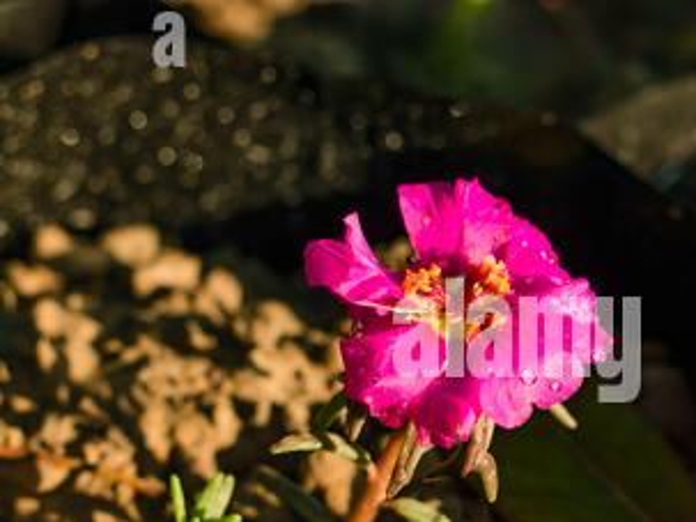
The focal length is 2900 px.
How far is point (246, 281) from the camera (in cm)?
44.5
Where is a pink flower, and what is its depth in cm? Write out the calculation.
Position in the image: (476, 323)
Edges: (306, 261), (600, 359)
Size in pixels = √((600 - 306)² + (359 - 261)²) = 310 px
Real size ≈ 3.8 cm
Depth = focal length × real size / size in pixels = 2900 × 3.8 / 310 = 35.5 cm
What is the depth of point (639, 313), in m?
0.445
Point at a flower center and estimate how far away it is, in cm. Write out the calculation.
Position in the image: (437, 293)
Edges: (405, 297), (511, 288)
Size in pixels = √((511 - 405)² + (297 - 288)²) = 106 px
Real size ≈ 1.3 cm
Depth = focal length × real size / size in pixels = 2900 × 1.3 / 106 = 35.6 cm
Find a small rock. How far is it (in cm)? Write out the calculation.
Position in the image: (168, 274)
Edges: (134, 281), (198, 265)
Size in pixels = √((198 - 134)² + (281 - 265)²) = 66 px
Real size ≈ 1.0 cm
Depth = focal length × real size / size in pixels = 2900 × 1.0 / 66 = 43.9 cm
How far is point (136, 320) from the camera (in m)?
0.431
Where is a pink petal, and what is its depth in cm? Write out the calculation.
Position in the image: (455, 221)
Edges: (400, 208), (511, 233)
Size in pixels = √((511 - 400)² + (233 - 208)²) = 114 px
Real size ≈ 1.4 cm
Depth = focal length × real size / size in pixels = 2900 × 1.4 / 114 = 35.6 cm
